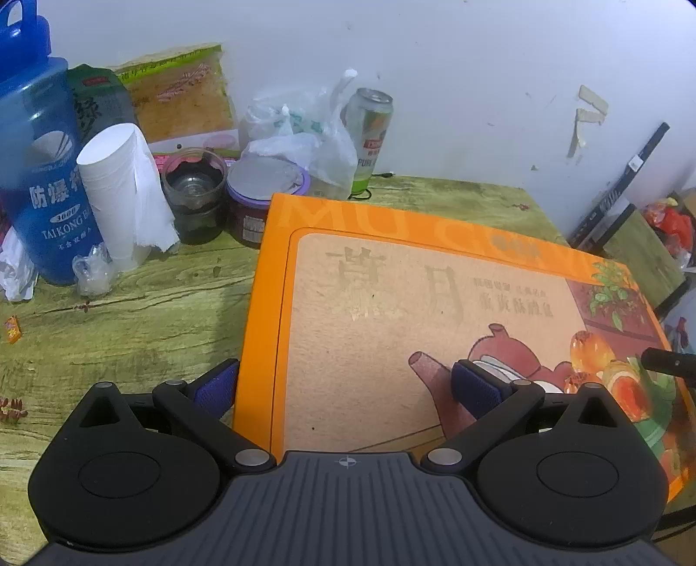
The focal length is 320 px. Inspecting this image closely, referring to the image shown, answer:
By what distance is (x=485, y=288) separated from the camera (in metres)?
0.174

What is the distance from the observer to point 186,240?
35.9 centimetres

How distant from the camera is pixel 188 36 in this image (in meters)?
0.266

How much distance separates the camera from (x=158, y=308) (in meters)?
0.305

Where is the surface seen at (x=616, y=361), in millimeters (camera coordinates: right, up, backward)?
(189, -54, -167)

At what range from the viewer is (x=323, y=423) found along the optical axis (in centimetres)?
12.1

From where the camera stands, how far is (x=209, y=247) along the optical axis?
0.371m

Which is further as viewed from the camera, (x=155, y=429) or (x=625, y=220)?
(x=625, y=220)

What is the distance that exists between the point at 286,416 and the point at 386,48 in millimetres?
459

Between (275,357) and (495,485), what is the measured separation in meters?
0.102

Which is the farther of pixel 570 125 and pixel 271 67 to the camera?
pixel 570 125

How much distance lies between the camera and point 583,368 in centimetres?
15.9

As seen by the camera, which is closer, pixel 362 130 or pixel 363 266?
pixel 363 266

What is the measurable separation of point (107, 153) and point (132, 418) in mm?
271

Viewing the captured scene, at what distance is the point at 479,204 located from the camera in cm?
58.8

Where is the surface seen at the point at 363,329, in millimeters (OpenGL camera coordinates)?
(6, -20, -146)

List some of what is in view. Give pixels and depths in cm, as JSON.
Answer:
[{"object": "orange gift-box lid", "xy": [413, 330], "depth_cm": 15.1}, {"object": "table", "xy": [130, 322], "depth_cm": 28.5}]

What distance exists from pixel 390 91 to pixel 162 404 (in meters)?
0.490
